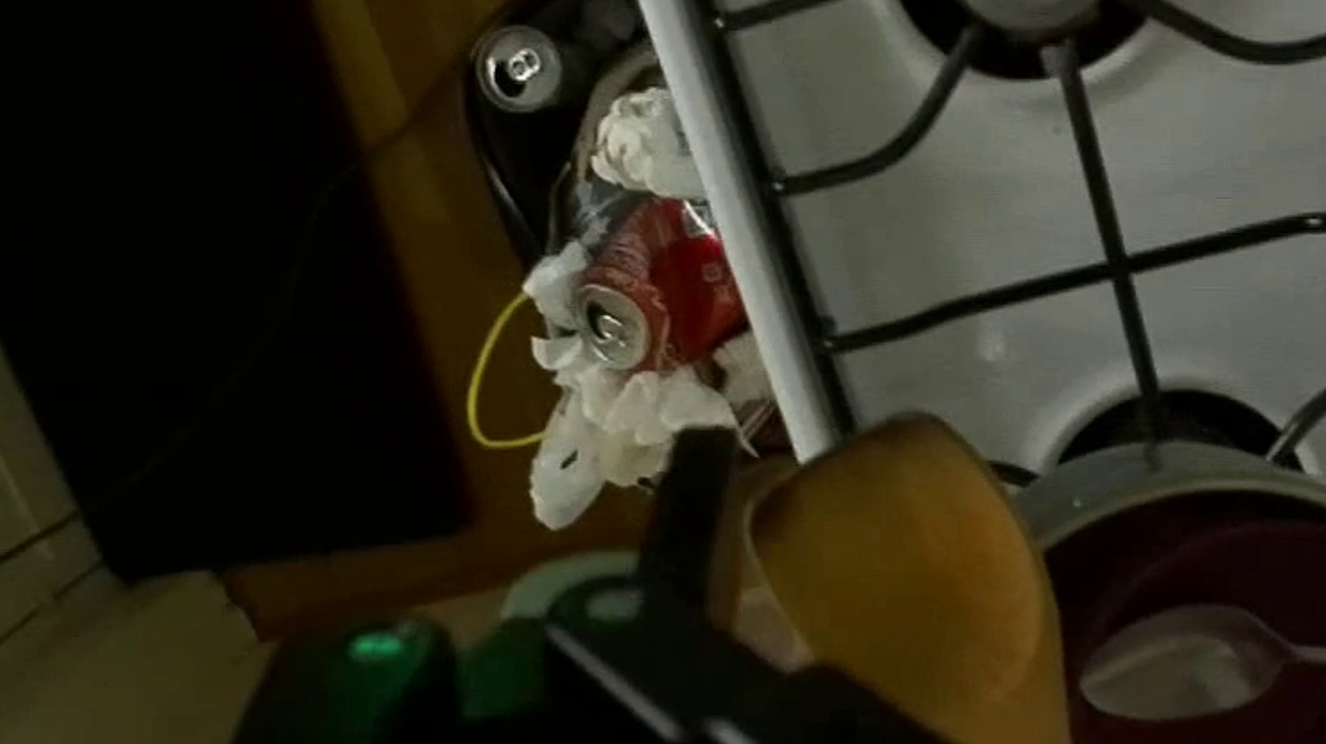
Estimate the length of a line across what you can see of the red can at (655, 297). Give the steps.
Real size ≈ 9.1 cm
Edge pixels: (627, 216), (679, 365)
Size in pixels = √((679 − 627)² + (365 − 216)²) = 158 px
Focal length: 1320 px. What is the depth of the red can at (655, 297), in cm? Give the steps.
Distance = focal length × real size / size in pixels = 1320 × 9.1 / 158 = 76.0 cm
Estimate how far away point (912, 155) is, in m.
0.480
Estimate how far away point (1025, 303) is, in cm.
49.4
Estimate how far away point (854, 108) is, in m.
0.476
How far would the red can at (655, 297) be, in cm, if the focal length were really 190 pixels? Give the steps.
Distance = focal length × real size / size in pixels = 190 × 9.1 / 158 = 10.9 cm
